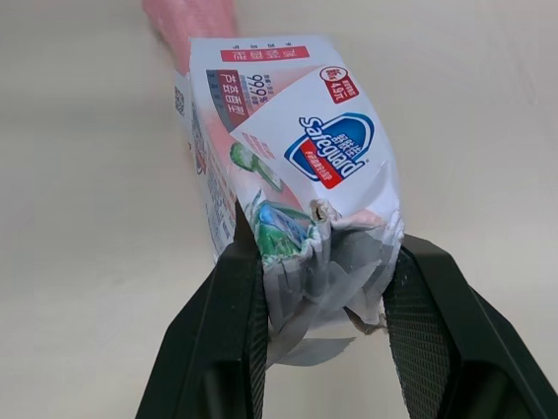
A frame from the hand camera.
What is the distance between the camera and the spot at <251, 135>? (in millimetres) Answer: Close to 105mm.
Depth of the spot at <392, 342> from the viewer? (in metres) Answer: Around 0.082m.
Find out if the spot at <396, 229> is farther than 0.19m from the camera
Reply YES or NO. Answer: NO
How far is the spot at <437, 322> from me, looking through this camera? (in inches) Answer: 2.5in, roughly.
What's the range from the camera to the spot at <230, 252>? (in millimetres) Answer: Around 75mm.
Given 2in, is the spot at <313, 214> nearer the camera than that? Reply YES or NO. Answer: NO
